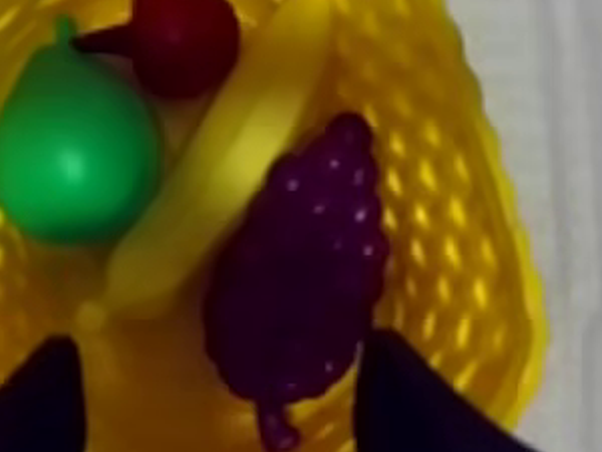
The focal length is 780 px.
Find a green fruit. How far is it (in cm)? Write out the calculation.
Pixel: (71, 149)
Endpoints: (4, 212), (130, 86)
Size in the image = sqrt((130 - 4)**2 + (212 - 86)**2) = 178 px
True size ~ 6.3 cm
Distance = focal length * true size / size in the image = 780 * 6.3 / 178 = 27.6 cm
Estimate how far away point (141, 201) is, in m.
0.272
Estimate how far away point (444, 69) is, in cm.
24.3
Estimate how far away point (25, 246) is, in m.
0.277
